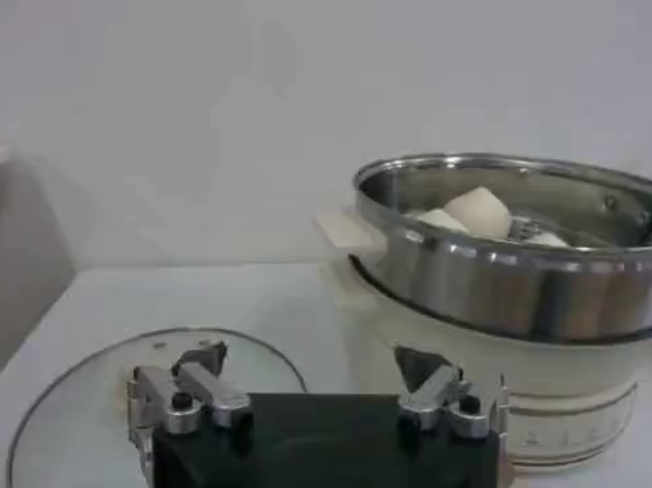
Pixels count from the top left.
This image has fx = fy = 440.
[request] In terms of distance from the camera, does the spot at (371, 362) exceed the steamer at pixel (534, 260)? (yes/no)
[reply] Yes.
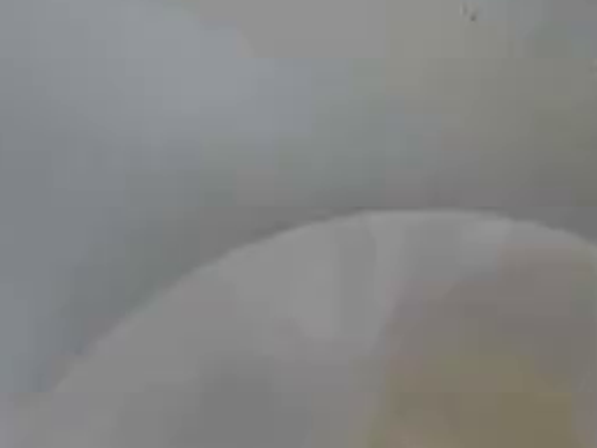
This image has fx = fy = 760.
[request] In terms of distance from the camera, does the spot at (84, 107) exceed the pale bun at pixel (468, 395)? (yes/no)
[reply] Yes.
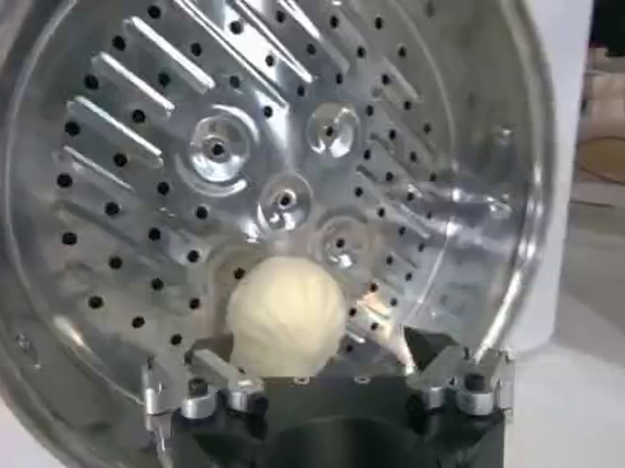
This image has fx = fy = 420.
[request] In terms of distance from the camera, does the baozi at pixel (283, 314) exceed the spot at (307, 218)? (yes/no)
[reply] No.
